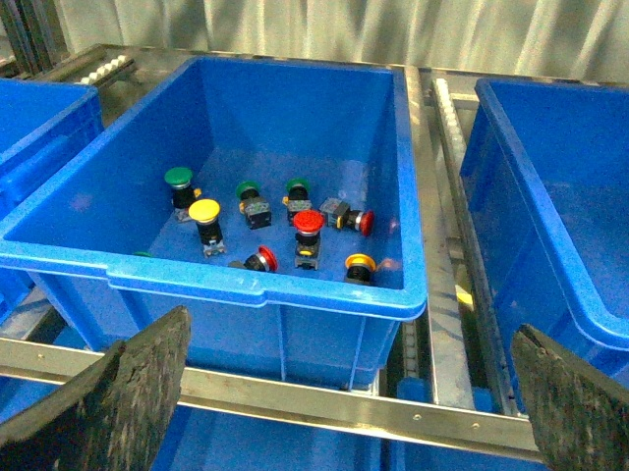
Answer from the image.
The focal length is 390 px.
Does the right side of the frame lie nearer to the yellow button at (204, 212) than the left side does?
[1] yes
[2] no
2
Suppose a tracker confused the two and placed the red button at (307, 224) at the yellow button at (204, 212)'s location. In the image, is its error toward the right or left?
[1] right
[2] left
2
